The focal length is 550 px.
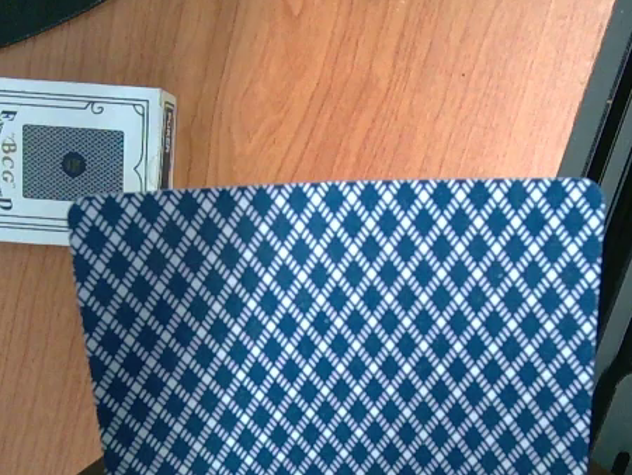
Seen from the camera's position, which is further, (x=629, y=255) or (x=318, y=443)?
(x=629, y=255)

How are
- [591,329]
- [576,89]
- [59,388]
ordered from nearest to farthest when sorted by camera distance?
[591,329] < [576,89] < [59,388]

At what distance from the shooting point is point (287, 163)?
0.238 meters

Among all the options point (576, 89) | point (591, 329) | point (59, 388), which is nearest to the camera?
point (591, 329)

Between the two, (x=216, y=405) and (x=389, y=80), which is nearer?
(x=216, y=405)

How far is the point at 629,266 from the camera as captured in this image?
0.237 metres

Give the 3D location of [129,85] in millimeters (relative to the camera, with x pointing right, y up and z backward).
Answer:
(-78, 64, -239)

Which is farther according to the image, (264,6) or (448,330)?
(264,6)

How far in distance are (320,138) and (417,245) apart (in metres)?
0.176

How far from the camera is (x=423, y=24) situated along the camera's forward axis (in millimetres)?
231

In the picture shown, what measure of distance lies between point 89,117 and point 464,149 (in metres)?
0.152

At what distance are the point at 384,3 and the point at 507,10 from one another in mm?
51

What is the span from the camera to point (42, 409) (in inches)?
9.88

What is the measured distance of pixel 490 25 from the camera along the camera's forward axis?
229mm

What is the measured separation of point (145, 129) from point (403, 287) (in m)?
0.179

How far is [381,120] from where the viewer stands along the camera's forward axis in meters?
0.234

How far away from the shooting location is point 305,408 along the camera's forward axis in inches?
2.70

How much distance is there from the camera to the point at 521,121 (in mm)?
231

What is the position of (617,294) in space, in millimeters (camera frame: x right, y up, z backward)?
(135, -25, -238)

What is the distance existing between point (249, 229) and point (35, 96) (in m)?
0.193

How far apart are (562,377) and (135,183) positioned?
19.0cm

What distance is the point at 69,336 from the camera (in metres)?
0.248

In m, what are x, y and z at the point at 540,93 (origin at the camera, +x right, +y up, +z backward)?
(0.094, 0.061, -0.230)
